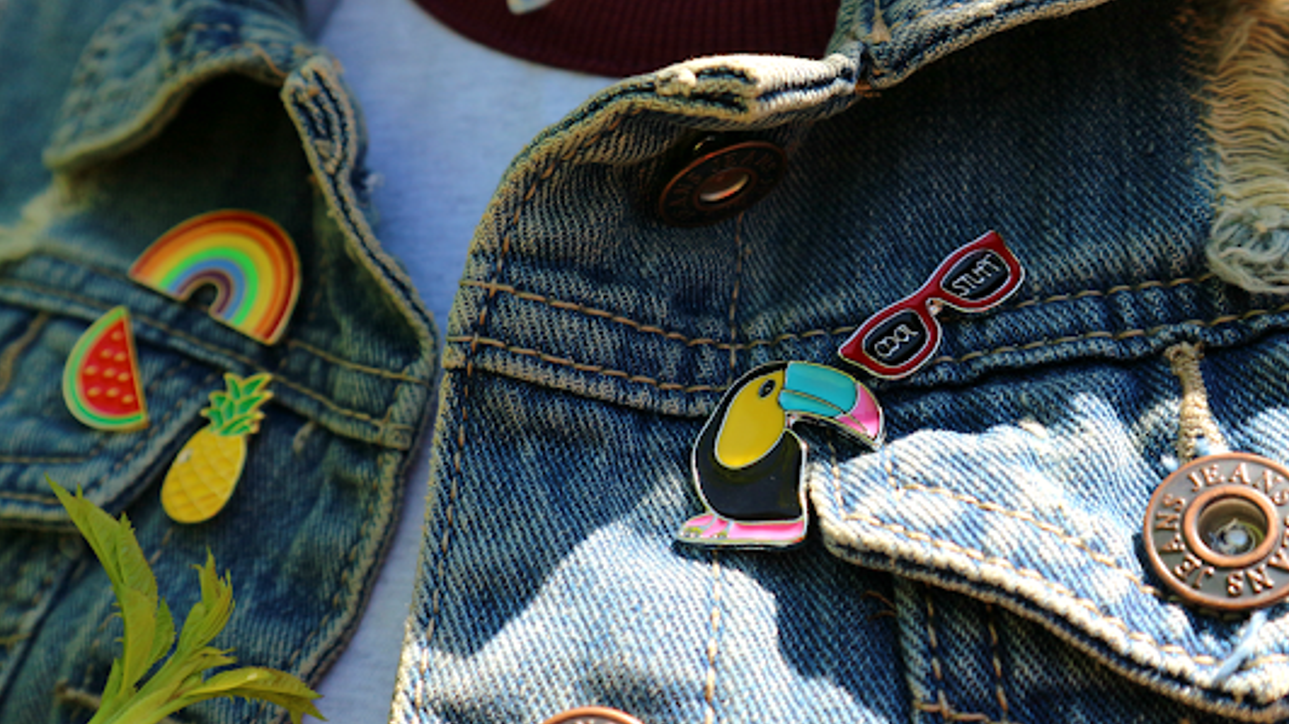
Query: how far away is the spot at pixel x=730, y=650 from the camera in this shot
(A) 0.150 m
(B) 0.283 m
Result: (A) 0.150 m
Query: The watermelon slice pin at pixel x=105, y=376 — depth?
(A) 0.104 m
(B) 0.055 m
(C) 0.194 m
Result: (C) 0.194 m
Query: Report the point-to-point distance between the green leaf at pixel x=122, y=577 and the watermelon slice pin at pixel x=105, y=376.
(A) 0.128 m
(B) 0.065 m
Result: (B) 0.065 m
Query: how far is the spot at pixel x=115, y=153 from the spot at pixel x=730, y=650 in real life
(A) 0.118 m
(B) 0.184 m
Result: (A) 0.118 m
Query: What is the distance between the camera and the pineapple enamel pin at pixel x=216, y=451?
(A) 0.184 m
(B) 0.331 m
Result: (A) 0.184 m
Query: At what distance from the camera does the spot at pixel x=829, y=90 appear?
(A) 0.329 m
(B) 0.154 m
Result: (B) 0.154 m
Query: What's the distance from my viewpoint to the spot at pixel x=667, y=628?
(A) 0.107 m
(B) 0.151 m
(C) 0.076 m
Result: (B) 0.151 m
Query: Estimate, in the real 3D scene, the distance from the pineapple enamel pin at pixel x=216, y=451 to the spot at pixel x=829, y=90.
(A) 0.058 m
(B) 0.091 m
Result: (B) 0.091 m
